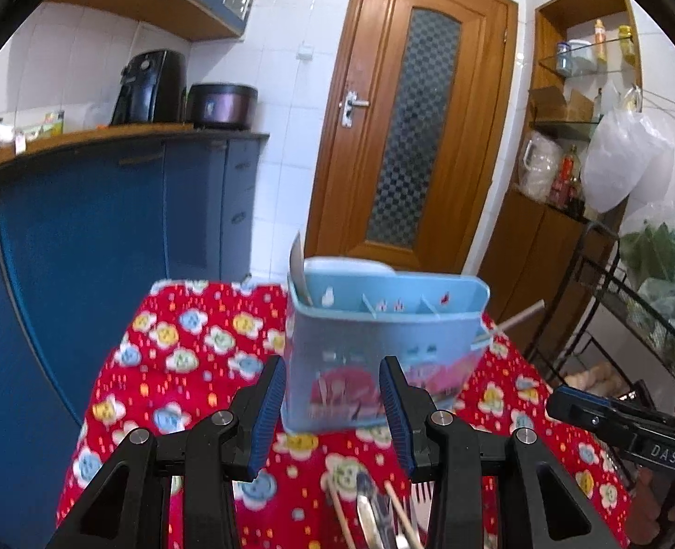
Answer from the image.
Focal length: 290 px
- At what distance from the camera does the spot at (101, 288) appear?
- about 44cm
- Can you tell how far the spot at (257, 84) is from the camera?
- about 114cm
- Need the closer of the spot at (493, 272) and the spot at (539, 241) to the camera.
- the spot at (539, 241)
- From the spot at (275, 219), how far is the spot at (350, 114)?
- about 65cm
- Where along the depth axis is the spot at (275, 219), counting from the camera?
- about 145cm
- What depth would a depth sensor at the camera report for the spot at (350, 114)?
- about 118cm
